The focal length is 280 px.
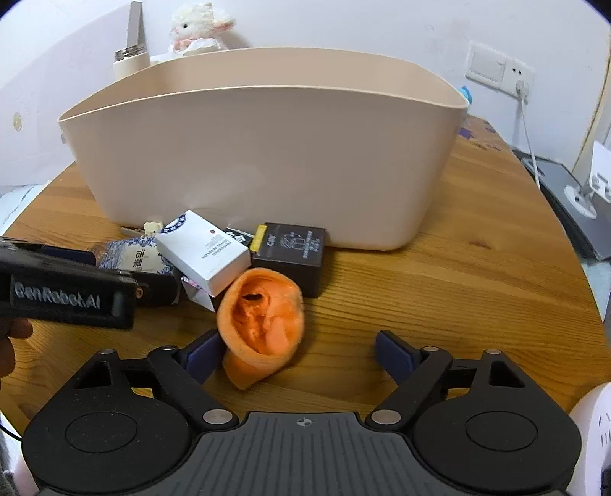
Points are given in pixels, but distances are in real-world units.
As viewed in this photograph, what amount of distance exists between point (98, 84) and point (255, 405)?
85.8 centimetres

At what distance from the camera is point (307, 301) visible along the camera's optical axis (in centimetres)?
17.7

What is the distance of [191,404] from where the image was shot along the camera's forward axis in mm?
60

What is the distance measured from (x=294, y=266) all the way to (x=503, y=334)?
15.3cm

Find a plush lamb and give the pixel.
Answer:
[199, 27]

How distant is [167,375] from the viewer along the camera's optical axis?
0.237 feet

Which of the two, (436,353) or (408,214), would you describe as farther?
(408,214)

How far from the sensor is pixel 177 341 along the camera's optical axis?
0.156 metres

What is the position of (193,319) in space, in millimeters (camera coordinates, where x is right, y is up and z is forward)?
(-71, -32, 166)

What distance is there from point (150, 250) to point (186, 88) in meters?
0.233

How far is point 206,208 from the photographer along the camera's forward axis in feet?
0.577

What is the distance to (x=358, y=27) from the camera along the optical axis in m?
0.423

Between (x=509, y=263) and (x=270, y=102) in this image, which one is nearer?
(x=270, y=102)

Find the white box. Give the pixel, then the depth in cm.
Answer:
(202,251), 15.2 cm

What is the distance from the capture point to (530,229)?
0.787 feet

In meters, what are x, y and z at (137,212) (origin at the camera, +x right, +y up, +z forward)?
(-0.130, 0.043, 0.189)

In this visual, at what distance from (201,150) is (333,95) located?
0.076 m

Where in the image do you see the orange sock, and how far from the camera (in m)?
(262, 320), 0.148 m

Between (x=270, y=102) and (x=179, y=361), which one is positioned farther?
(x=270, y=102)

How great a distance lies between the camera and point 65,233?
0.218 meters

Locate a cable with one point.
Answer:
(526, 126)
